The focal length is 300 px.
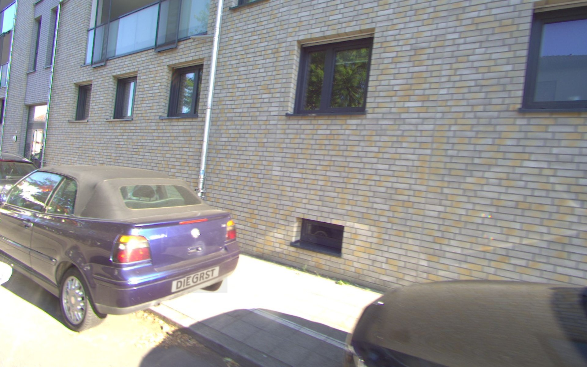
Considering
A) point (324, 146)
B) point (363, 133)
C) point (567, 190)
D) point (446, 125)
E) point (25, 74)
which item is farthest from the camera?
point (25, 74)

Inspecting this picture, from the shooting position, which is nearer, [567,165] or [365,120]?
[567,165]

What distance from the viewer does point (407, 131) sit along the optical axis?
426 cm

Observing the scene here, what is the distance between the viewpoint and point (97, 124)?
9.13 metres

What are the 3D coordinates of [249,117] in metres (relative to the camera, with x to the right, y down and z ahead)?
(-0.88, -1.37, 5.78)

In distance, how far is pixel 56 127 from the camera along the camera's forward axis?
1081 centimetres

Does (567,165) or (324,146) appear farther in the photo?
(324,146)

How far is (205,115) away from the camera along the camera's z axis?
21.1 feet

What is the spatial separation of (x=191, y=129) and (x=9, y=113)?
13.2 m

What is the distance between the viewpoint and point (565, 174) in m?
3.38

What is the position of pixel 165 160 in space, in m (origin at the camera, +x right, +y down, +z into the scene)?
(-3.06, -0.71, 7.14)

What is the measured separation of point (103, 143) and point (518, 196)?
9.92 m

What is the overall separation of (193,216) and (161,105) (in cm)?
530

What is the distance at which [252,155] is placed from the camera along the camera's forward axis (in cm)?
566

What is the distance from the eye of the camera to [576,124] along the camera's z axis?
335 cm

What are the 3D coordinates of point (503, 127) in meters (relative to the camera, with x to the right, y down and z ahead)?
(2.57, -0.76, 3.71)

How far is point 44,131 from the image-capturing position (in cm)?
1210

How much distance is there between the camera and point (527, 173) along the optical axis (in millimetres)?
3558

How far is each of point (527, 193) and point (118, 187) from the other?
178 inches

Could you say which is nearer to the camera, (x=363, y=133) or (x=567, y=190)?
(x=567, y=190)

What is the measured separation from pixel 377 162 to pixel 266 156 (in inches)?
80.2

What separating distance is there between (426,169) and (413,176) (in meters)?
0.19

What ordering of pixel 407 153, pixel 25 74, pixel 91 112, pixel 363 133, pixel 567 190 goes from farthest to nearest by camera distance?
pixel 25 74 → pixel 91 112 → pixel 363 133 → pixel 407 153 → pixel 567 190
